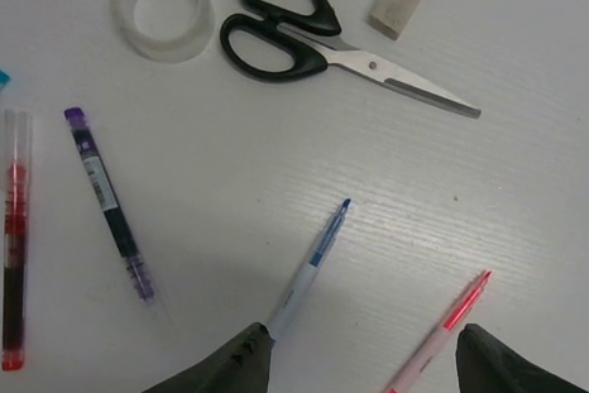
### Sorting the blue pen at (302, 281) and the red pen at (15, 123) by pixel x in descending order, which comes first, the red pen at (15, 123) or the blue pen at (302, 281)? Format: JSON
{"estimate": "the blue pen"}

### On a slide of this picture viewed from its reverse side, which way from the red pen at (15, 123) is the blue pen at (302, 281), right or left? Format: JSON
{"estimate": "left"}

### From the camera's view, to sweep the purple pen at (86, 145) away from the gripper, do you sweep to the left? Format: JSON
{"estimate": "yes"}

